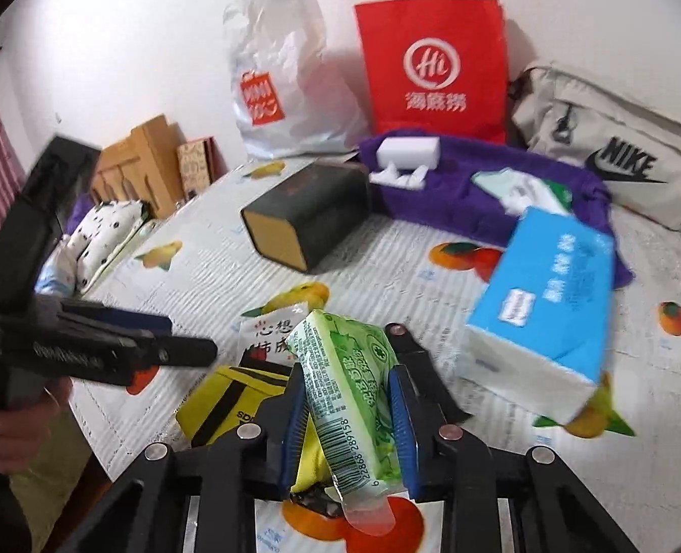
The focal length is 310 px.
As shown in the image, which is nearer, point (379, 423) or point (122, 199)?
point (379, 423)

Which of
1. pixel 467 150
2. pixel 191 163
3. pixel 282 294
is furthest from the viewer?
pixel 191 163

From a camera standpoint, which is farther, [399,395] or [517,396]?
[517,396]

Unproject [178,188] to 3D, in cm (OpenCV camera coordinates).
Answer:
(-54.7, -30.3, 91.7)

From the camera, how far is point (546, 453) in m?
0.059

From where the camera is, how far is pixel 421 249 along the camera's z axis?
29.8cm

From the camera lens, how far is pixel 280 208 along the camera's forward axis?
0.277 meters

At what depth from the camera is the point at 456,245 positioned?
294 mm

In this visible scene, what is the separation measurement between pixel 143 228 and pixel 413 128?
1.085m

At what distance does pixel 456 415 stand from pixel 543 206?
0.820 feet

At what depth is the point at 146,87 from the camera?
0.774 meters

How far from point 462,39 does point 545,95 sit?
0.146 meters

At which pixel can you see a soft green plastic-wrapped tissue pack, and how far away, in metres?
[349,395], 0.099 metres

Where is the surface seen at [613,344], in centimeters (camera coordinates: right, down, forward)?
(22.2, 5.1, 17.5)

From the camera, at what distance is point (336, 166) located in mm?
329

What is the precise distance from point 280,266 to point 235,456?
0.853ft

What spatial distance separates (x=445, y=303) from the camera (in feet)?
0.802

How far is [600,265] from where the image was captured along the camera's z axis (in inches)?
6.49
